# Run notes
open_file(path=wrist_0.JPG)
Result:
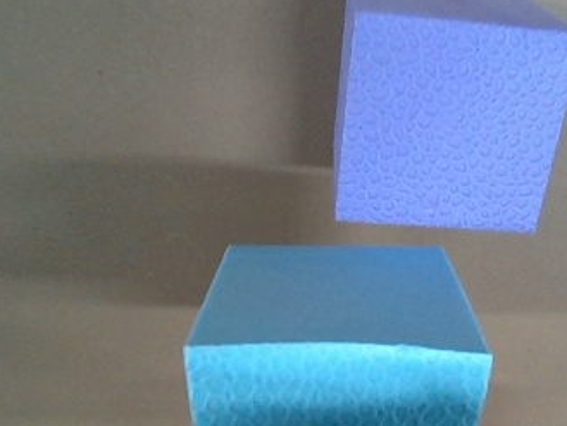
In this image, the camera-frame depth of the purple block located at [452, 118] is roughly 17.5cm.
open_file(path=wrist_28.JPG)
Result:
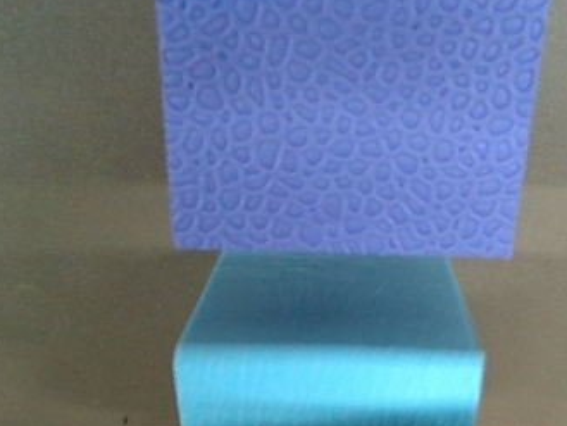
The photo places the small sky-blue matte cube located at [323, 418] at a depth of 12.8cm.
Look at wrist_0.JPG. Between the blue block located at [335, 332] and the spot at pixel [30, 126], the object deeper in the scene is the spot at pixel [30, 126].
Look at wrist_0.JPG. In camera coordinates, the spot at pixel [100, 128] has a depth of 25.1cm.
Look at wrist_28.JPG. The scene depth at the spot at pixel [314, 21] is 10.0cm.
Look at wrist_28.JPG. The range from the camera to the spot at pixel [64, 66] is 17.1cm.
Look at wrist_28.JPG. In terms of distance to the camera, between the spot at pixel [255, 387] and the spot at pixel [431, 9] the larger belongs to the spot at pixel [255, 387].
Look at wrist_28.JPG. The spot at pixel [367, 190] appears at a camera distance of 11.0cm.
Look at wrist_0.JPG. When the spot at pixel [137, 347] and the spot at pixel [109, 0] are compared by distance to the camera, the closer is the spot at pixel [109, 0].
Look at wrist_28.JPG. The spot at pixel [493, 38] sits 9.8cm from the camera.
